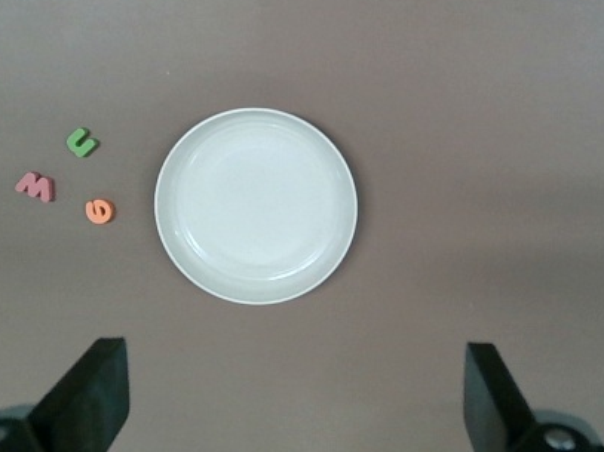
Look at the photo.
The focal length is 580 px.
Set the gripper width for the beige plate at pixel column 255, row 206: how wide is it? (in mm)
About 201mm.
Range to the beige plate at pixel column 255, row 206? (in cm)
About 58.3cm.
